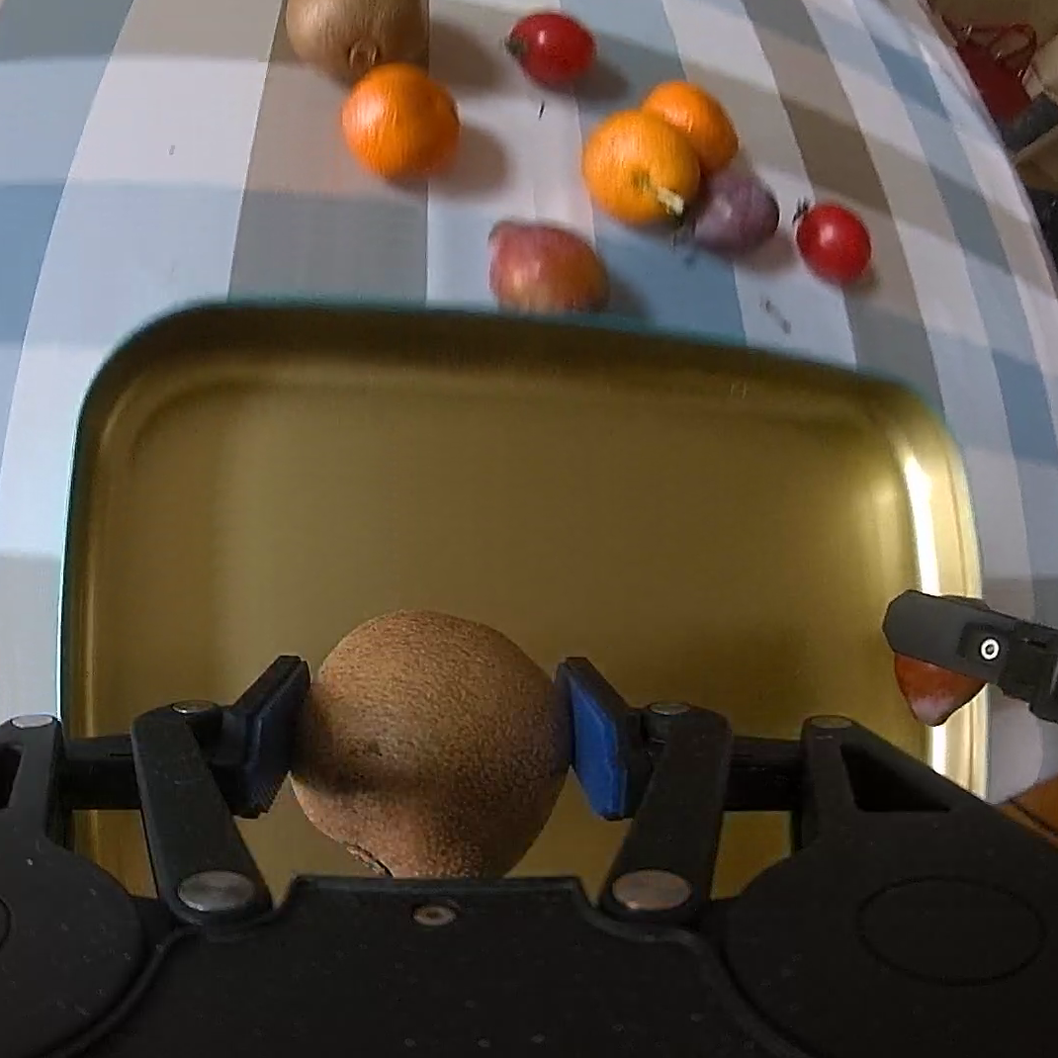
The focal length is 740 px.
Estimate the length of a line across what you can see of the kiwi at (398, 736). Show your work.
Actual size: about 4.8 cm
Edges: (306, 706), (559, 790)
Apparent size = sqrt((559 - 306)^2 + (790 - 706)^2) = 267 px
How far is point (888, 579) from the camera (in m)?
0.255
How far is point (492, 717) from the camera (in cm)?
12.2
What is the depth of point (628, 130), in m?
0.229
